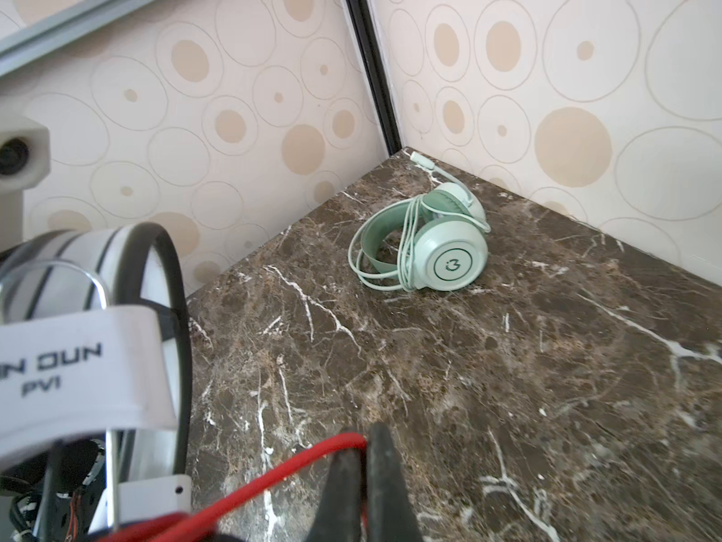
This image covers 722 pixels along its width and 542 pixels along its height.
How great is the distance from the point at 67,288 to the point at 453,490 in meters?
0.34

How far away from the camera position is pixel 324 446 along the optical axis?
91mm

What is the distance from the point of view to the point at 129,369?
0.09 metres

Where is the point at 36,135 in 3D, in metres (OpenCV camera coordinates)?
(-0.168, -0.066, 0.158)

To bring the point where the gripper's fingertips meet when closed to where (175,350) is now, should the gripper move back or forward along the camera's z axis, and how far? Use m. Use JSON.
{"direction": "forward", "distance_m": 0.094}

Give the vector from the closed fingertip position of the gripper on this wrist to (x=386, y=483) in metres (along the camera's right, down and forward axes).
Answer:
(0.005, -0.005, -0.027)

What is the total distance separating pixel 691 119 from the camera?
28.5 centimetres

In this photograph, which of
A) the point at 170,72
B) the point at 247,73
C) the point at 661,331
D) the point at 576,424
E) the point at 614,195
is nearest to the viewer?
the point at 576,424

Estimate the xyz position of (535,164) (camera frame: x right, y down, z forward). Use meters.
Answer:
(0.271, -0.155, 0.466)

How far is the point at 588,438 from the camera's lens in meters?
0.29

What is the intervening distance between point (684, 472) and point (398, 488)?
0.34 m

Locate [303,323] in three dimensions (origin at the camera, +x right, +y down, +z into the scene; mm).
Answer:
(-93, 80, 501)

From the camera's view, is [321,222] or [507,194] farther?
[321,222]

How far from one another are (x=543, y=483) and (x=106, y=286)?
0.36 meters

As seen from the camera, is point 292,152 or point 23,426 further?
point 292,152

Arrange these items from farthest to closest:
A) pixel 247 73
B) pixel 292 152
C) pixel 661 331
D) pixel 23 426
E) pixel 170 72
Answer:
pixel 292 152
pixel 247 73
pixel 170 72
pixel 661 331
pixel 23 426

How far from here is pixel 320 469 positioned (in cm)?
35.5

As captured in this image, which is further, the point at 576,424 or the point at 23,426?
the point at 576,424

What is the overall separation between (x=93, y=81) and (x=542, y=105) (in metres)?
0.68

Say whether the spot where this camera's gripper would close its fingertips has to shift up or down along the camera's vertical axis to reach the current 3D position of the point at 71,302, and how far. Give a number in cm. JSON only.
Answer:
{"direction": "up", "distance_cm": 4.0}

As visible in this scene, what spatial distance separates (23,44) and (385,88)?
23.32 inches

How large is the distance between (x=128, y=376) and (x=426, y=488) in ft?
1.03

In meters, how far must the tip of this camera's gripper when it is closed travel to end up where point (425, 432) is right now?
0.28

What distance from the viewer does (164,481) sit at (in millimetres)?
183

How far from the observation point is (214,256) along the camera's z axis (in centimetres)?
71.9

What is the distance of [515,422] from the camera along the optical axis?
0.32 m

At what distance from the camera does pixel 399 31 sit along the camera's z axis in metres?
0.56
